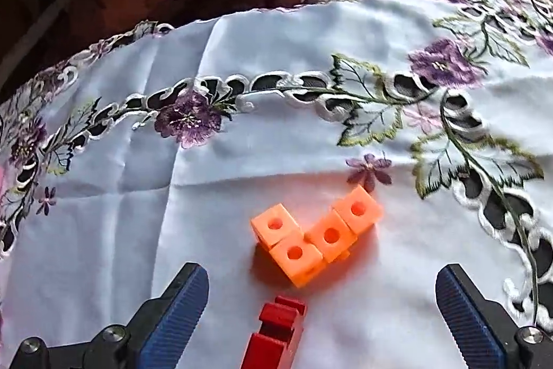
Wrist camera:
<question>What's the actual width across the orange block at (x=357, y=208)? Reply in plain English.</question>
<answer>The orange block at (x=357, y=208): about 0.8 inches.</answer>
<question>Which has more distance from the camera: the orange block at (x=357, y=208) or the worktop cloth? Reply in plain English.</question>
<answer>That's the worktop cloth.</answer>
